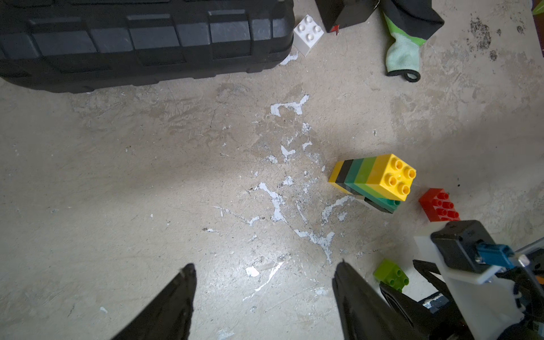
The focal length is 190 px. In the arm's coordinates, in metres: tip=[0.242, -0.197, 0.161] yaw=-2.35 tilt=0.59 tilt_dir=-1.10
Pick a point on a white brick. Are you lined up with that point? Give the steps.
White brick: pixel (308, 34)
Spot straight below the gripper: (245, 220)
Error right in the picture ≈ 0.081 m
Error up in the picture ≈ 0.227 m
Picture right, in the arm's axes = (cos(yaw), sin(yaw)) = (cos(-2.35), sin(-2.35)) = (-0.703, -0.711)
Picture up, in the arm's axes = (-sin(yaw), cos(yaw)) = (0.711, -0.703)
Move = error right · picture right + error up · picture up = 0.081 · (-0.703, -0.711) + 0.227 · (0.711, -0.703) = (0.104, -0.217) m
Target = tip + move = (0.242, -0.197) + (0.104, -0.217) = (0.346, -0.414) m
Distance to move = √(0.104² + (-0.217)²) = 0.241 m
Lined up (within 0.02 m)? 0.241 ≥ 0.02, so no
